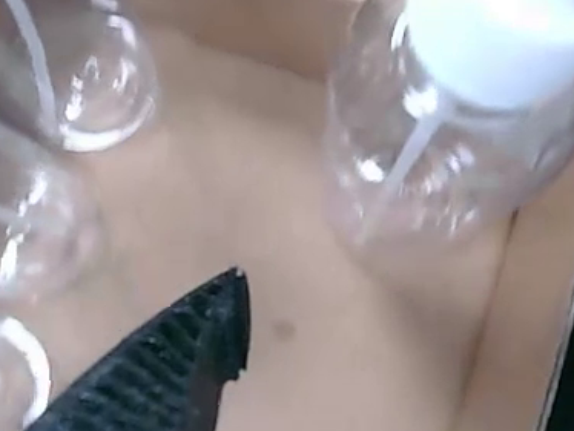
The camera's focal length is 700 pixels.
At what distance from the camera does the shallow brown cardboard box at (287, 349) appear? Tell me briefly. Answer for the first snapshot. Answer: Depth: 18.7 centimetres.
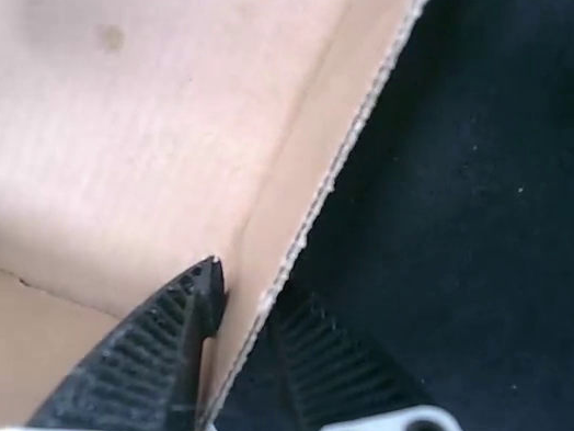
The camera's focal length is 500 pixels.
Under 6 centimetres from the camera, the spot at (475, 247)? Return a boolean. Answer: False
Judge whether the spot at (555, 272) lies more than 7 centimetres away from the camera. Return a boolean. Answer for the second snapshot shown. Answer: True
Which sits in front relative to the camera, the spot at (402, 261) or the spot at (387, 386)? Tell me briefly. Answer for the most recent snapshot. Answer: The spot at (387, 386), by the look of it.
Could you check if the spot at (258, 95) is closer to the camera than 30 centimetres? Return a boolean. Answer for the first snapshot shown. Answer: True
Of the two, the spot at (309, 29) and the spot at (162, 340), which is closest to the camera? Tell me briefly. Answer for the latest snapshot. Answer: Pretty sure it's the spot at (162, 340).
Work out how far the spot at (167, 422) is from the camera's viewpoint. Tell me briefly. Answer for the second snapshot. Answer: Looks like 8.4 centimetres.
